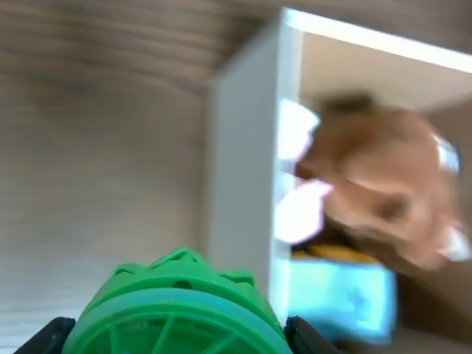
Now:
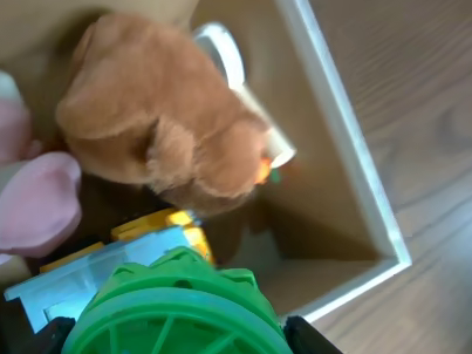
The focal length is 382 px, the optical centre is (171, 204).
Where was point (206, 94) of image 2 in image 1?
[438, 189]
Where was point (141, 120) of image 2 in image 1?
[397, 189]
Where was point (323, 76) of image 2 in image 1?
out of view
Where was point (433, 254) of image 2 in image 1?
out of view
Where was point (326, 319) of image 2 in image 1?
out of view
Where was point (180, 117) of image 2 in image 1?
[421, 198]
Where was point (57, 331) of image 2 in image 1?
on the gripper
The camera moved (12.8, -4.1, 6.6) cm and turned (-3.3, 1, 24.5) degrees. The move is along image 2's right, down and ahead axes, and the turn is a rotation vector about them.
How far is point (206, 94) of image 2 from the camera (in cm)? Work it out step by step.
In image 1: (438, 189)
Lens distortion: small
Without the rotation = (438, 189) rotated by (3.3, -1, -24.5) degrees = (397, 60)
Disparity in x = 397 - 206 = 191 px
Pixels from centre = 397 - 171 = 226 px
Depth = (focal length * move right - pixels from centre * move ahead) / disparity = (382 * 12.8 - 226 * 6.6) / 191 = (4889.6 - 1491.6) / 191 = 3398 / 191 = 17.8 cm
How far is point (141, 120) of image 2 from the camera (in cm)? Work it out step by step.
In image 1: (397, 189)
Lens distortion: small
Without the rotation = (397, 189) rotated by (3.3, -1, -24.5) degrees = (360, 77)
Disparity in x = 360 - 141 = 219 px
Pixels from centre = 360 - 171 = 189 px
Depth = (focal length * move right - pixels from centre * move ahead) / disparity = (382 * 12.8 - 189 * 6.6) / 219 = (4889.6 - 1247.4) / 219 = 3642.2 / 219 = 16.6 cm
